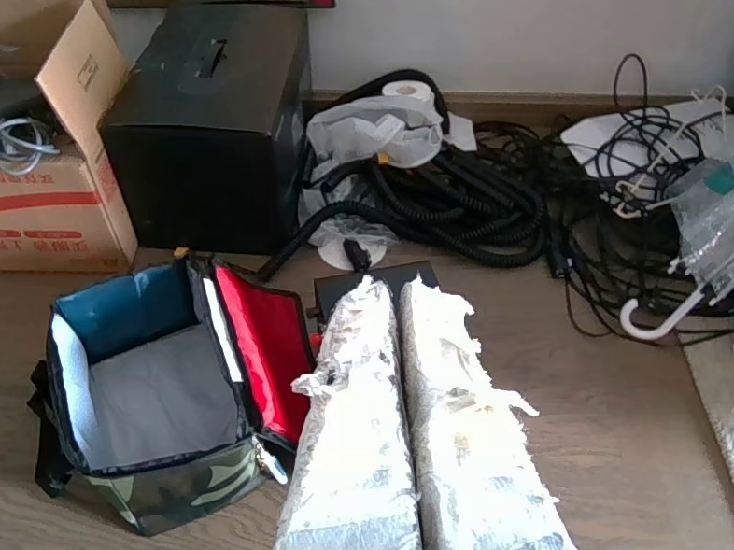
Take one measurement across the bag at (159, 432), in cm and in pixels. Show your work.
Actual size ≈ 35.1 cm
Opposite edges: (134, 526), (207, 259)
Size in pixels = sqrt((207 - 134)^2 + (526 - 259)^2) = 277 px
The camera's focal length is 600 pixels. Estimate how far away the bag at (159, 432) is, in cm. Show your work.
Depth = focal length * actual size / size in pixels = 600 * 35.1 / 277 = 76.0 cm
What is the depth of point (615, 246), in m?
1.003
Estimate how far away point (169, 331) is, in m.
0.908
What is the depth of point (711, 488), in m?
0.760
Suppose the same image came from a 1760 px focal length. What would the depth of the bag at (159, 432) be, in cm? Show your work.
Depth = focal length * actual size / size in pixels = 1760 * 35.1 / 277 = 223.0 cm
